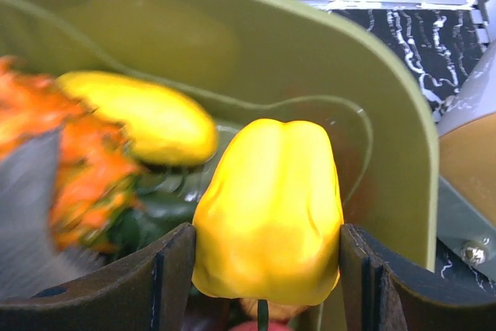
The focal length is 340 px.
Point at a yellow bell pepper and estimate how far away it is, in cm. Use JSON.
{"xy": [266, 223], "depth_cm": 13.6}
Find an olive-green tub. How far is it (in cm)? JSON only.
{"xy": [266, 58], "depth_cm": 21.5}
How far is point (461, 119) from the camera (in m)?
0.23
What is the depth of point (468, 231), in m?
0.30
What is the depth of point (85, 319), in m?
0.06
